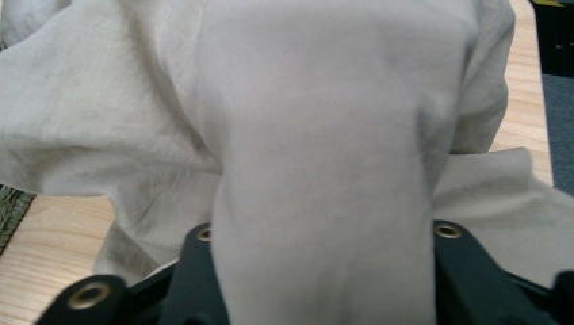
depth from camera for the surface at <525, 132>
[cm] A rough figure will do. The picture puts the surface at <525, 132> at a depth of 19 cm.
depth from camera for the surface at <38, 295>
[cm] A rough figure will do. The picture puts the surface at <38, 295> at a depth of 17 cm.
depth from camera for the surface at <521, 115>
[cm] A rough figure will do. The picture puts the surface at <521, 115> at a depth of 20 cm.
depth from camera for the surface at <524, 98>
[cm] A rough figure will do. The picture puts the surface at <524, 98> at a depth of 20 cm.
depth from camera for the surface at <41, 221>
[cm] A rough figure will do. The picture puts the surface at <41, 221> at a depth of 18 cm.
